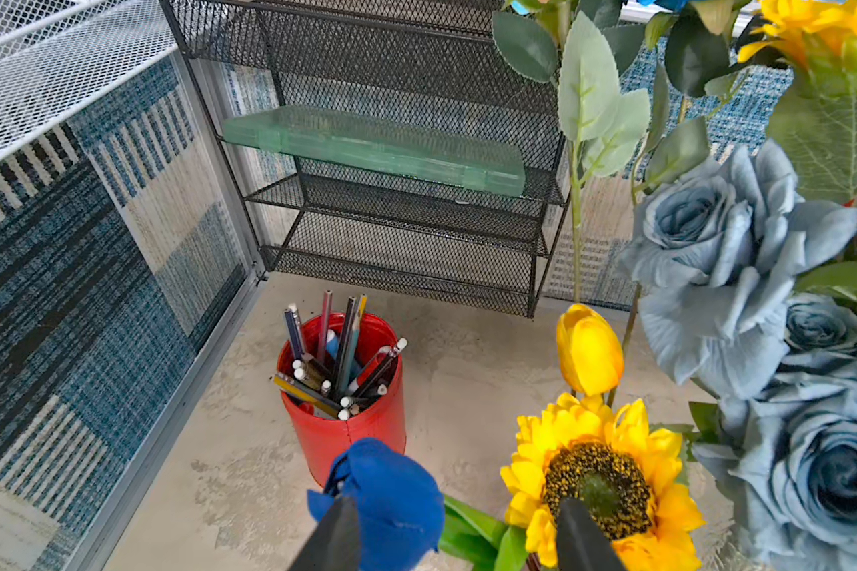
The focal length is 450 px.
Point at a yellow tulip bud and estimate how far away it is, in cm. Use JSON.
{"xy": [589, 348], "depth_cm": 22.6}
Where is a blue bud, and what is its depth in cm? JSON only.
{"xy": [389, 507], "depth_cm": 12.7}
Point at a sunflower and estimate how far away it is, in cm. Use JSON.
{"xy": [603, 484], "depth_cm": 21.8}
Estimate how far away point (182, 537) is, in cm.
42.2
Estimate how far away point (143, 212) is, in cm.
47.7
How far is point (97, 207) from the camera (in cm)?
41.8
